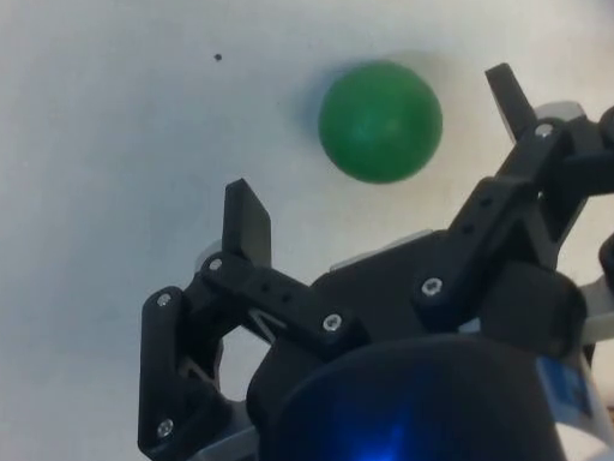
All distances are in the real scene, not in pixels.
Determine the distance from the spot at <181, 205> to the spot at <59, 377>.
0.145 m.
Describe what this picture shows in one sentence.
A black robotic gripper with two open fingers is poised over a green ball on a pale surface.
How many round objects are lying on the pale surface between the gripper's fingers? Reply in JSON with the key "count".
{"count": 1}
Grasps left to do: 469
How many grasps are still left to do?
There are 469 grasps left to do.
Can you tell if the spot at <427, 214> is closer to the camera than the ball @ <381, 120>? Return a boolean.
False
Looking at this photo, is the spot at <181, 205> or the spot at <555, 37> farther from where the picture was taken?
The spot at <181, 205>.
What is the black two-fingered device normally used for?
Grasping and moving objects
Work out how far the spot at <211, 216> is from the ball @ <381, 120>.
0.107 m.
